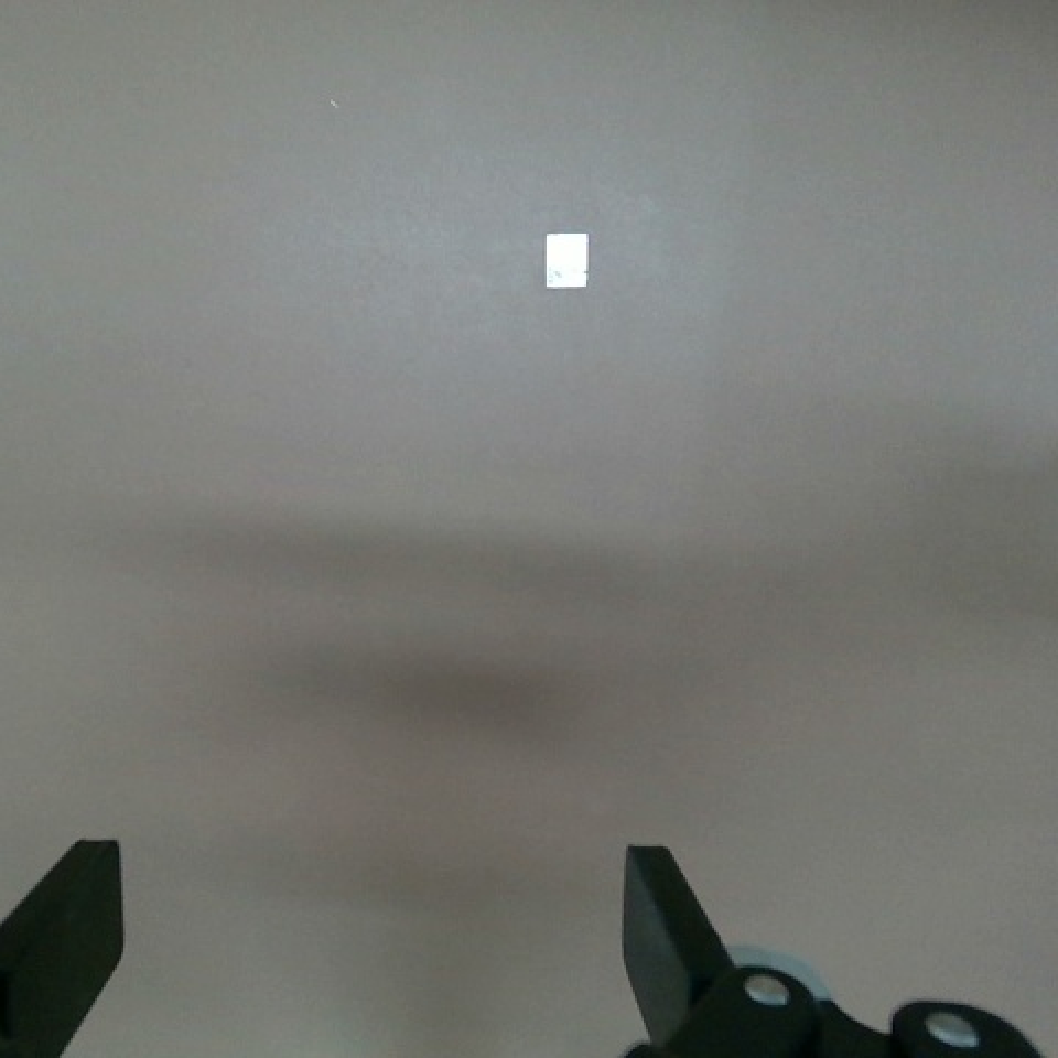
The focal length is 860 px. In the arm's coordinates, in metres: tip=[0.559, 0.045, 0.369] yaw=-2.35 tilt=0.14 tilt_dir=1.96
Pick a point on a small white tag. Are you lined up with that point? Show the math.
Small white tag: pixel (567, 252)
Where the gripper would land: (446, 508)
Gap right in the picture ≈ 0.074 m
Gap up in the picture ≈ 0.152 m
Picture right, in the arm's axes = (cos(yaw), sin(yaw)) = (cos(-2.35), sin(-2.35)) = (-0.703, -0.711)
Picture up, in the arm's axes = (-sin(yaw), cos(yaw)) = (0.711, -0.703)
Move = gap right · picture right + gap up · picture up = 0.074 · (-0.703, -0.711) + 0.152 · (0.711, -0.703) = (0.056, -0.159) m
New position = tip + move = (0.559, 0.045) + (0.056, -0.159) = (0.615, -0.114) m
Length of the move = √(0.056² + (-0.159)²) = 0.169 m
Lined up (within 0.02 m)? 0.169 ≥ 0.02, so no
